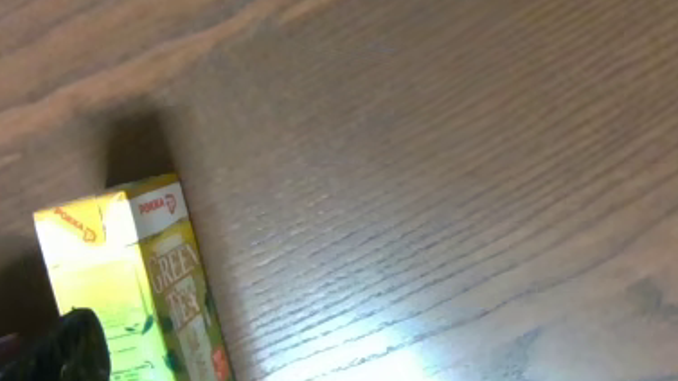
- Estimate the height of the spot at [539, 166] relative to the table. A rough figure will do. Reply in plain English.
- The spot at [539, 166] is 0 centimeters above the table.
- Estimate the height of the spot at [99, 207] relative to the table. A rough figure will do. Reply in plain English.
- Measured up from the table, the spot at [99, 207] is at 5 centimeters.
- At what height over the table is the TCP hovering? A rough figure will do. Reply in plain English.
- To bring its tips level with the table, the hand must descend 18 centimeters.
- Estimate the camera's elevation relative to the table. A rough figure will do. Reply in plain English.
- The camera is 27 centimeters above the table.
